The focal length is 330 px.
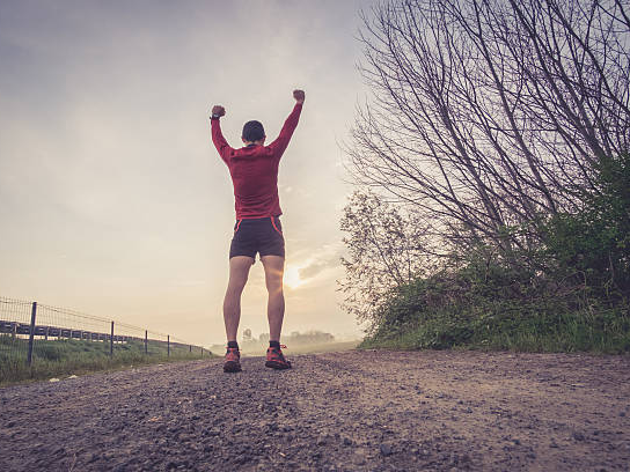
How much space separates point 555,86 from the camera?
196 inches

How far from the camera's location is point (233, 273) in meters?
3.41

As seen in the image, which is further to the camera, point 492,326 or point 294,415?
point 492,326

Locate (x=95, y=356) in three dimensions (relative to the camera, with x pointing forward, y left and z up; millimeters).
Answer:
(8646, 5862, -3227)

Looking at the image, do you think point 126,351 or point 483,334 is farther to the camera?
point 126,351

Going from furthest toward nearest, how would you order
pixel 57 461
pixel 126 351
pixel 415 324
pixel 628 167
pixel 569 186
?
pixel 126 351 > pixel 415 324 > pixel 569 186 > pixel 628 167 > pixel 57 461

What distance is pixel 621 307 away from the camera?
3.74 m

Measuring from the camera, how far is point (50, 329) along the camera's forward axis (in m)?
9.03

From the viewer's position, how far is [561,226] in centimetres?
461

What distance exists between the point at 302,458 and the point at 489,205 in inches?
220

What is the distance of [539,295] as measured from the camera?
4.76m

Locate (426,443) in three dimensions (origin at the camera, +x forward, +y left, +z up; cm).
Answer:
(139, -45, -85)

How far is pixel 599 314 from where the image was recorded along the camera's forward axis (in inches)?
150

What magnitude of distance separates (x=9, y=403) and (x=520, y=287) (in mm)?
6032

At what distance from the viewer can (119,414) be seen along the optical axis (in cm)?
191

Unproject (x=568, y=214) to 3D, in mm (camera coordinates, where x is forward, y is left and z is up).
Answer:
(4597, -3339, 283)

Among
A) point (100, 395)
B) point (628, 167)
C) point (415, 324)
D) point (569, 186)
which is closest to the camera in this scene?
point (100, 395)

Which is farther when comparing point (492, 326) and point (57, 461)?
point (492, 326)

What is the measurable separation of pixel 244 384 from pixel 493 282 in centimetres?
445

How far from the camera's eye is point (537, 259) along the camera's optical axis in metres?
4.97

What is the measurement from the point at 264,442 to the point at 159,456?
433mm

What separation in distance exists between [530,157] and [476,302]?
242cm

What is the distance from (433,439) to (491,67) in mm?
5861
